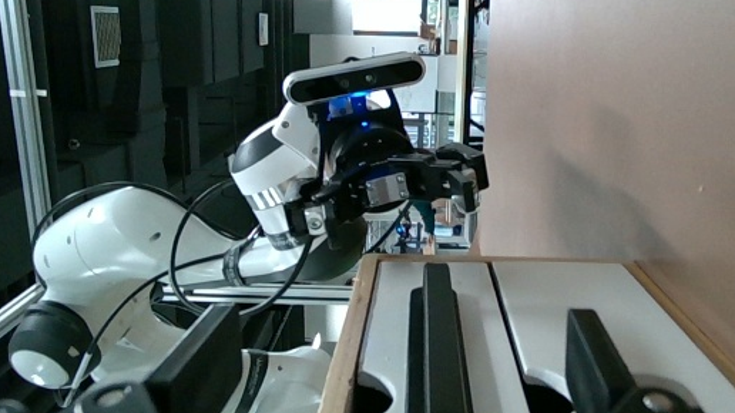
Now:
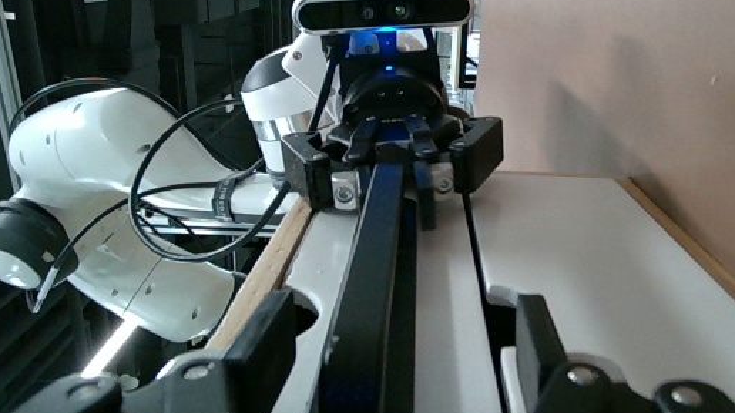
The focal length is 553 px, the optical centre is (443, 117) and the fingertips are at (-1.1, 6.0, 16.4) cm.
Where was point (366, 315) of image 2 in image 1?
[452, 399]
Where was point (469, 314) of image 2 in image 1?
[512, 394]
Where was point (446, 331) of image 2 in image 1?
[497, 405]
